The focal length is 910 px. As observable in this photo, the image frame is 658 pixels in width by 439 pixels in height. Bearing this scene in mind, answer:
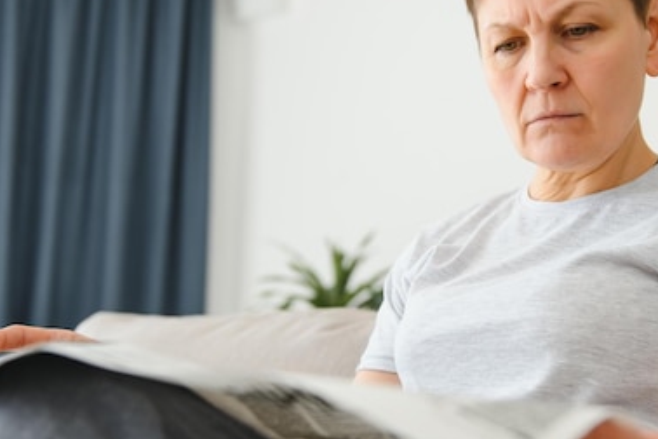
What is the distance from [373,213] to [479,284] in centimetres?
261

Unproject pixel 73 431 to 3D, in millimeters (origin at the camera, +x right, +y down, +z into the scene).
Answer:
(-148, 123, 540)

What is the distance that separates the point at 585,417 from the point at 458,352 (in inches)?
20.3

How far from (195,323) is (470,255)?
34.6 inches

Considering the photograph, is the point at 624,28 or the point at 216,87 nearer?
the point at 624,28

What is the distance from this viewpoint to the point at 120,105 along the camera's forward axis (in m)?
3.75

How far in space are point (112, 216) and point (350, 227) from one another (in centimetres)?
95

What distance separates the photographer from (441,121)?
3.42 metres

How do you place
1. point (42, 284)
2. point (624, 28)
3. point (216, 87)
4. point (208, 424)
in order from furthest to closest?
1. point (216, 87)
2. point (42, 284)
3. point (624, 28)
4. point (208, 424)

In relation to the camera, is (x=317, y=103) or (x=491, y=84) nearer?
(x=491, y=84)

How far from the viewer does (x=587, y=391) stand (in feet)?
2.67

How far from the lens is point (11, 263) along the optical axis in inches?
135

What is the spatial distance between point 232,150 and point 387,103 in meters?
0.87

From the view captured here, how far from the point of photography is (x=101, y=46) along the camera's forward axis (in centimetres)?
379

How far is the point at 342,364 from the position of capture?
149 cm

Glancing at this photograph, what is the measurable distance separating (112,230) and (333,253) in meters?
0.96

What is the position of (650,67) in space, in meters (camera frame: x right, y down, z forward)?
(0.38, -0.18, 1.05)

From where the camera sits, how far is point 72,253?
3646mm

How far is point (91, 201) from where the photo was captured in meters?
3.69

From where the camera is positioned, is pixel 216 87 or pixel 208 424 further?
pixel 216 87

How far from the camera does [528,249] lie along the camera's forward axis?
0.99 m

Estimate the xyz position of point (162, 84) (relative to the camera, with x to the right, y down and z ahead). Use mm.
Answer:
(-693, -564, 3903)

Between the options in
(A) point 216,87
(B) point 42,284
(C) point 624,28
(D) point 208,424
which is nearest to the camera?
(D) point 208,424
